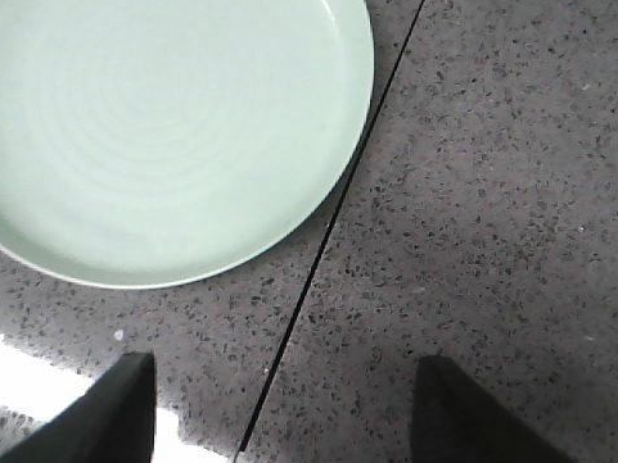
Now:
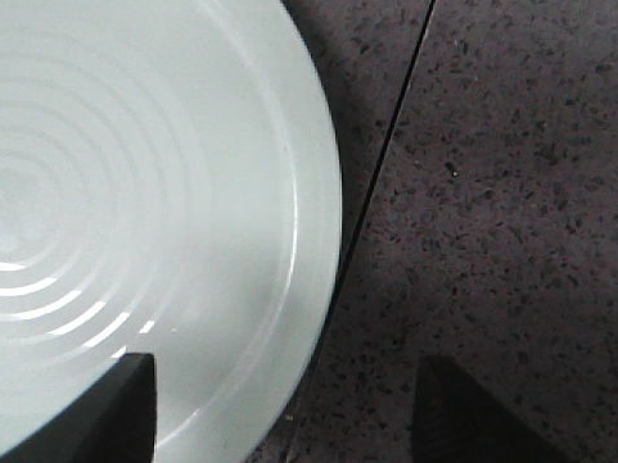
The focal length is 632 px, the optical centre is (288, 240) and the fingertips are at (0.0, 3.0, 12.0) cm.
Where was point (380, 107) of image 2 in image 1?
[397, 35]
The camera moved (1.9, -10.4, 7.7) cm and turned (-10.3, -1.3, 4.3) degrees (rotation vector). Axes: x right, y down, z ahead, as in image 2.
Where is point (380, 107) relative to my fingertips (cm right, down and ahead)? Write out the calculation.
In image 1: (397, 35)
Lens distortion: small
Without the rotation = (397, 35) rotated by (10.3, 1.3, -4.3) degrees = (400, -110)
Shift in y = -110 - 107 = -217 px
Pixels from centre = -110 - 240 = -350 px
Depth = (focal length * move down - pixels from centre * move ahead) / shift = (632 * (-10.4) - (-350) * 7.7) / (-217) = (-6572.8 - (-2695)) / (-217) = -3877.8 / (-217) = 17.9 cm
Right of the camera = (x - centre x) * depth / focal length = (380 - 288) * 17.9 / 632 = 2.6 cm
Down from the camera = (y - centre y) * depth / focal length = (107 - 240) * 17.9 / 632 = -3.8 cm
From the fingertips = (right, down, depth) - fingertips = (2.6, -3.8, 17.9) - (0.0, 3.0, 12.0) = (2.6, -6.8, 5.9) cm
Between the fingers? no
